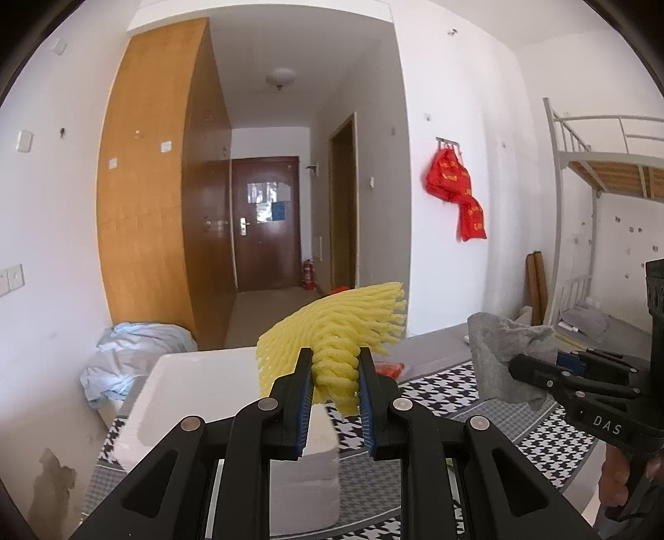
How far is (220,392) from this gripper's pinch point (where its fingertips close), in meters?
0.217

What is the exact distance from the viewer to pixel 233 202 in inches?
133.48

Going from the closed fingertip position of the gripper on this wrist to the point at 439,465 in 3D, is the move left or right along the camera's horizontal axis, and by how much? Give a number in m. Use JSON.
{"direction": "right", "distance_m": 0.028}

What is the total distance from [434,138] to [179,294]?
1758mm

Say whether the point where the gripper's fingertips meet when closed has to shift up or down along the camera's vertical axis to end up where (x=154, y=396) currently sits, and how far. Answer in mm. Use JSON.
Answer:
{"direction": "down", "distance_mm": 69}

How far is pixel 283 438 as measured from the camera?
67 mm

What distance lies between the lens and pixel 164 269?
3.796 feet

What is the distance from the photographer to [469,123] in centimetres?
133.9

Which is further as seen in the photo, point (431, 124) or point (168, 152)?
point (431, 124)

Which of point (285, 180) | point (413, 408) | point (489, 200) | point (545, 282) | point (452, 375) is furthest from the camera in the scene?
point (285, 180)

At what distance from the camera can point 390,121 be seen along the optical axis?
1405 millimetres

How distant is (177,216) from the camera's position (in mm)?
1113

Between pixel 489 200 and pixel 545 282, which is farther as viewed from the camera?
pixel 545 282

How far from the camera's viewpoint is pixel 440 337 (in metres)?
0.640

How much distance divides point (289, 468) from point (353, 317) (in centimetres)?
11.9

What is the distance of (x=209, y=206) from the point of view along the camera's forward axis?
185.2 centimetres

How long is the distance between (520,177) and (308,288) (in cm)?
311.1

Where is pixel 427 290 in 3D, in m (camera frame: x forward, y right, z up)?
(1.539, 0.592, -0.009)

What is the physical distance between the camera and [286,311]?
2.944 meters

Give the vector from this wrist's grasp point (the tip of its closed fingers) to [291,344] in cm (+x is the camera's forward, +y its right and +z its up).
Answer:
(0.2, -2.2, 0.5)

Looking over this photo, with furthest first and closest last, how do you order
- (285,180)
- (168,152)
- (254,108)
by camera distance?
(285,180) → (254,108) → (168,152)

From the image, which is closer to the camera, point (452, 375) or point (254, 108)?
point (452, 375)

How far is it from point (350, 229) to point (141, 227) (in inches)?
85.69

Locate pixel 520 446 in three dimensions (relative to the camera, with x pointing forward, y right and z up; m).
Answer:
(0.254, 0.283, -0.239)

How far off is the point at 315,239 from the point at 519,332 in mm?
3581

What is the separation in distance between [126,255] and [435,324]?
1.966m

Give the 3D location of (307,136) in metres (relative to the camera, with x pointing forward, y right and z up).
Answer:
(3.451, -0.405, 2.359)
